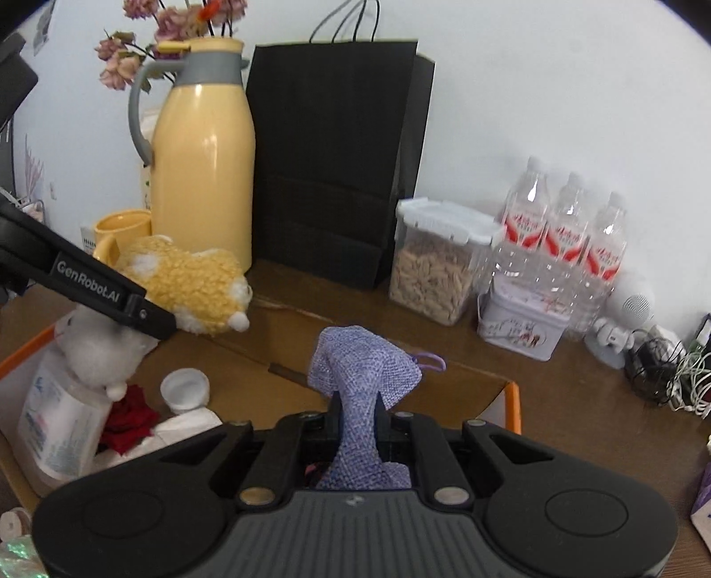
Quick one: depth of the purple woven pouch at pixel x=362, y=377?
I'd say 12.3cm.
how far away is the white tin at pixel x=519, y=325 from the camera in this shot
Depth: 35.5cm.
Which lies at the greater depth: the red fabric flower at pixel x=129, y=419 or the spot at pixel x=179, y=213?
The spot at pixel x=179, y=213 is farther.
Hey, which is nearer the camera, the black paper bag at pixel x=333, y=156 or the white cap at pixel x=185, y=389?
It's the white cap.
